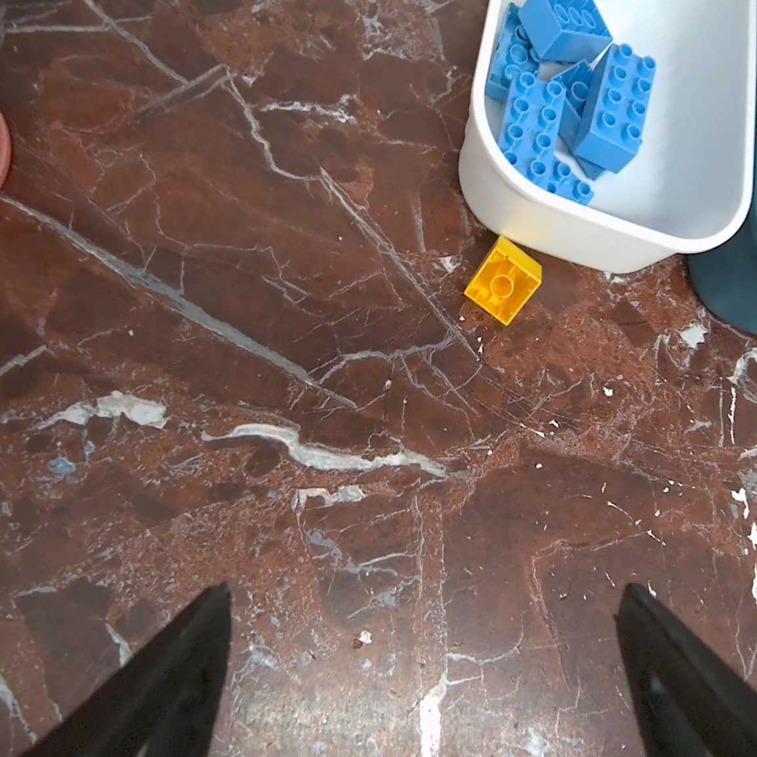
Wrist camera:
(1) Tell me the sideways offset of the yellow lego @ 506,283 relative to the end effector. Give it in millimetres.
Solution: right by 49 mm
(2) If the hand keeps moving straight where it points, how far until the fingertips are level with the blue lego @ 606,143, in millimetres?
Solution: 216 mm
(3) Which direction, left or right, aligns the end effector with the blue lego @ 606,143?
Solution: right
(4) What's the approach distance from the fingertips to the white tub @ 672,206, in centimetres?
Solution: 23.9 cm
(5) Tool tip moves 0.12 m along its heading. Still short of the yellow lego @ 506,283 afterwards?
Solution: yes
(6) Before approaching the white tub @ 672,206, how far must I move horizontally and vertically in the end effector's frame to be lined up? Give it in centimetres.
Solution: right by 16.5 cm, then up by 4.2 cm
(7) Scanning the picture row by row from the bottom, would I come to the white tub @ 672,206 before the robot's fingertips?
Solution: no
